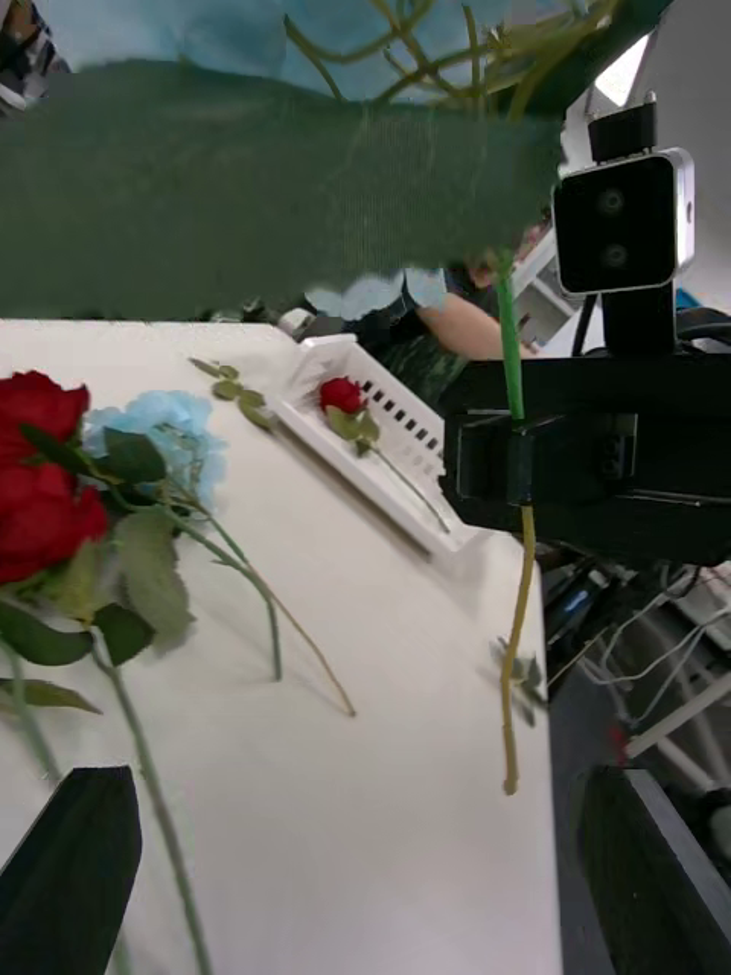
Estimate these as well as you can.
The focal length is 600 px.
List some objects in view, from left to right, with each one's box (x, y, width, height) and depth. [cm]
- red artificial rose: [0, 463, 107, 120], 33.9 cm
- red artificial rose: [0, 372, 90, 96], 40.8 cm
- green leaf sprig: [0, 678, 102, 36], 31.8 cm
- green leaf sprig: [0, 600, 91, 66], 28.0 cm
- green leaf sprig: [20, 424, 146, 62], 40.6 cm
- green leaf sprig: [40, 539, 68, 87], 32.9 cm
- green leaf sprig: [116, 506, 77, 138], 40.5 cm
- green leaf sprig: [189, 358, 85, 73], 81.1 cm
- white plastic basket: [270, 335, 216, 220], 103.1 cm
- red artificial rose: [320, 378, 46, 36], 94.1 cm
- green leaf sprig: [492, 638, 56, 89], 71.8 cm

